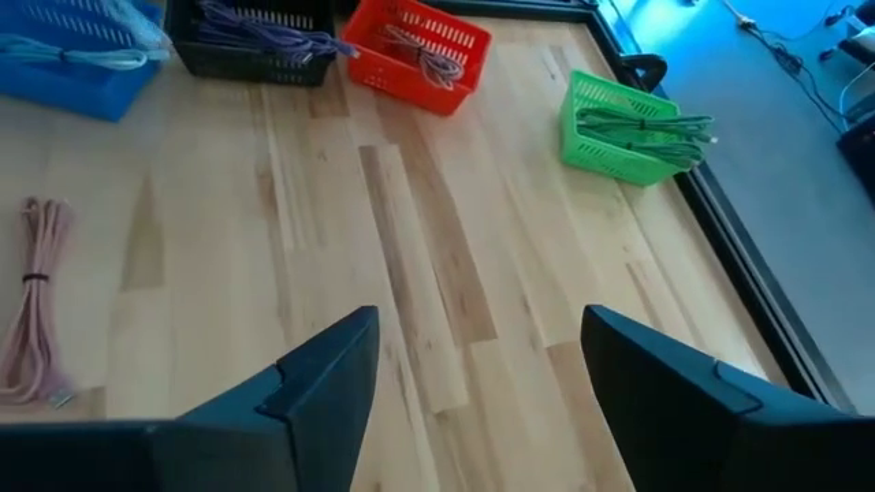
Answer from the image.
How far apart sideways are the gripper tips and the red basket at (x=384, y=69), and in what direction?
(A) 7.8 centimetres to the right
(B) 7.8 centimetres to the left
(B) 7.8 centimetres to the left
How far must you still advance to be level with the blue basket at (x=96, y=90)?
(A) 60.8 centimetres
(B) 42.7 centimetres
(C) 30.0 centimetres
(C) 30.0 centimetres
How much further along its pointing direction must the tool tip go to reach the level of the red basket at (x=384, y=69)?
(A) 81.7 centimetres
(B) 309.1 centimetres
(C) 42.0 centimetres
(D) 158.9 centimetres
(C) 42.0 centimetres
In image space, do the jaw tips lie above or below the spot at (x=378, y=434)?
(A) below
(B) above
(B) above
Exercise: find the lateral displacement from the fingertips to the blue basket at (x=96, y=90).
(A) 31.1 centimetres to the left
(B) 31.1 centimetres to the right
(A) 31.1 centimetres to the left
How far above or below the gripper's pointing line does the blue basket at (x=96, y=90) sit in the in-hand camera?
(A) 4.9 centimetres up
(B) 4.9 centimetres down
(A) 4.9 centimetres up
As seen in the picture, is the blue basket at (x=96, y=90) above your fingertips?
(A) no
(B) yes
(B) yes
